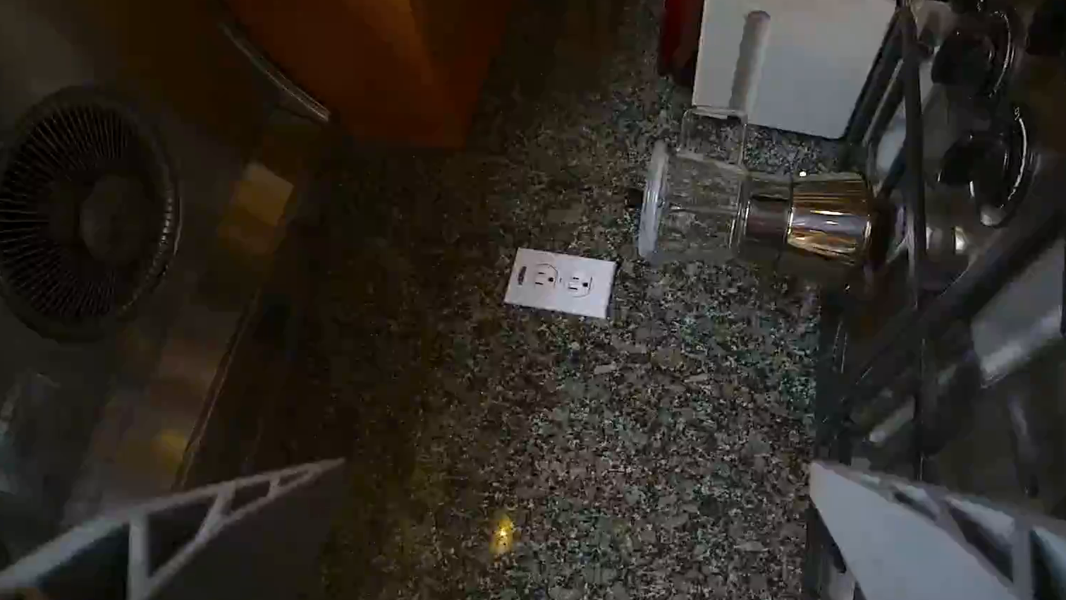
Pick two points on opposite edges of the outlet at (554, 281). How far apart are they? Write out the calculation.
Real size ≈ 11.2 cm
Edge pixels: (511, 274), (610, 290)
Size in the image = √((610 - 511)² + (290 - 274)²) = 100 px
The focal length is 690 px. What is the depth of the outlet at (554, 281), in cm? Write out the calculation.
Distance = focal length · real size / size in the image = 690 · 11.2 / 100 = 77.3 cm
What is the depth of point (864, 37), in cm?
65.9
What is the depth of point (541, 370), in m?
0.713
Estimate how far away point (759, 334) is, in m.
0.717
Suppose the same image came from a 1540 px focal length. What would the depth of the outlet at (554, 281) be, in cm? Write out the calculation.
Distance = focal length · real size / size in the image = 1540 · 11.2 / 100 = 172.5 cm
